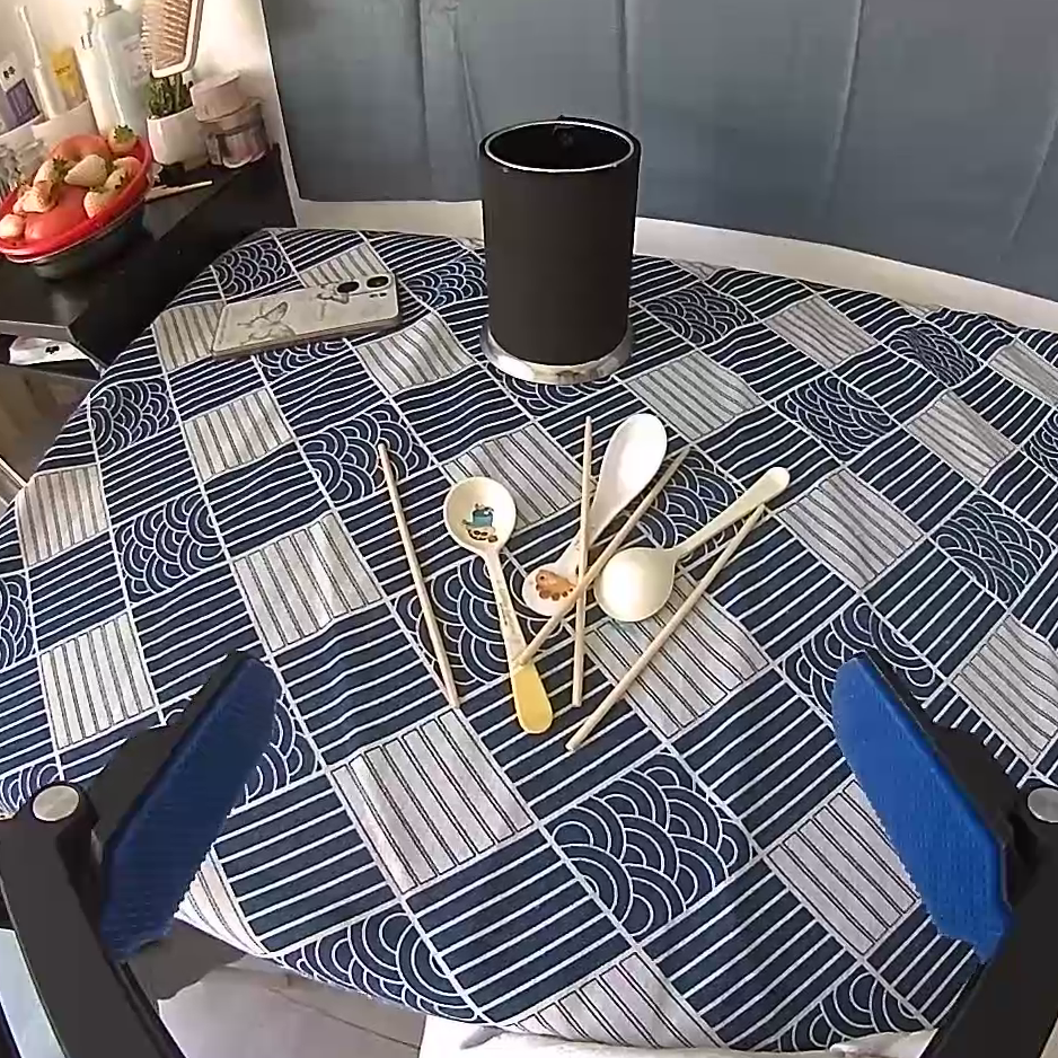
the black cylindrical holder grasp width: 9.7 centimeters
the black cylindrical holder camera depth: 39.1 centimeters
